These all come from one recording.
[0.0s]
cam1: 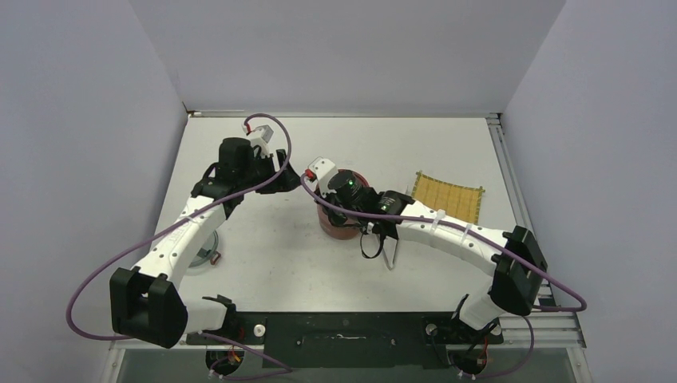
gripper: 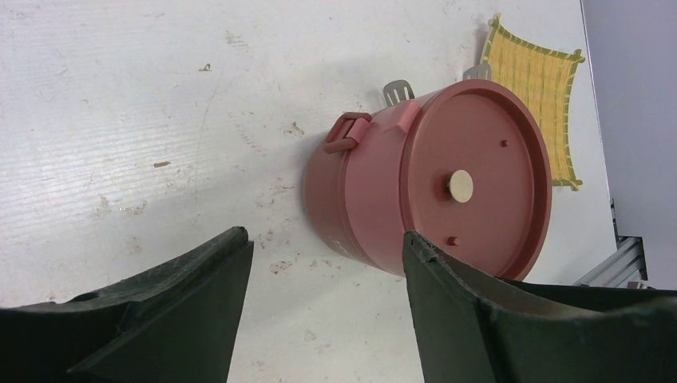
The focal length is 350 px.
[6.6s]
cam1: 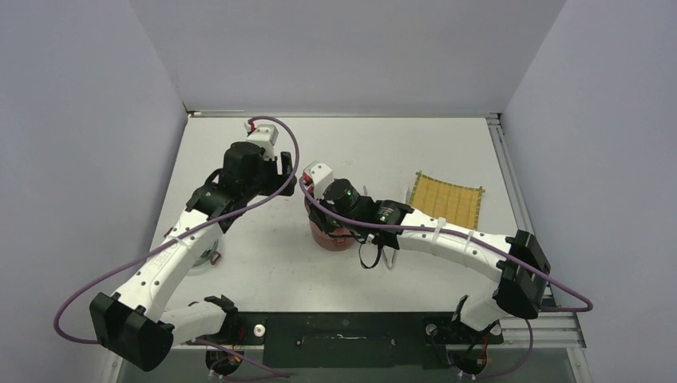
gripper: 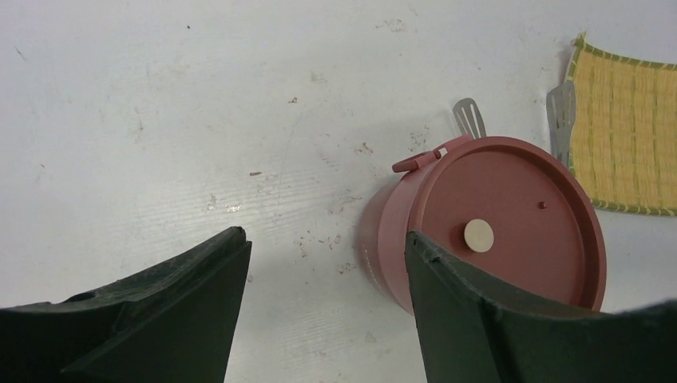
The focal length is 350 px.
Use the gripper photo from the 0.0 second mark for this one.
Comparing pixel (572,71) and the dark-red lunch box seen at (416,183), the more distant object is pixel (572,71).
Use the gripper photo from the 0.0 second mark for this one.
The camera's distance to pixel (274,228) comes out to 33 centimetres.
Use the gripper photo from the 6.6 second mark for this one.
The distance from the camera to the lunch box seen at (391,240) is 25 centimetres.
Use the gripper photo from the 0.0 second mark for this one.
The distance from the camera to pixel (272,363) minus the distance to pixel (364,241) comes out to 9 centimetres.
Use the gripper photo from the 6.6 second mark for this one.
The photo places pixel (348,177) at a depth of 39 centimetres.
